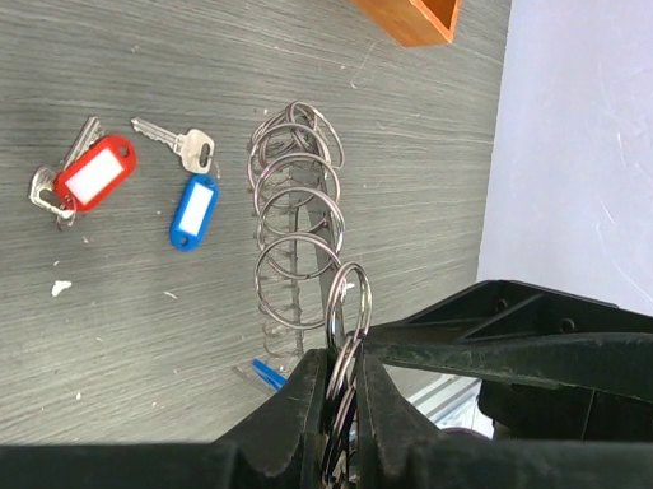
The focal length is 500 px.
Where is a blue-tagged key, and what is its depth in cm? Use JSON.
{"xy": [199, 198], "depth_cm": 30.2}
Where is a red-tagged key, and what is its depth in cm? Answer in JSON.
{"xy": [106, 166], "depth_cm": 25.6}
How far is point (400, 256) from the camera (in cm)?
50.4
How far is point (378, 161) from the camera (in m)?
0.441
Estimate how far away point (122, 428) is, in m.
0.302
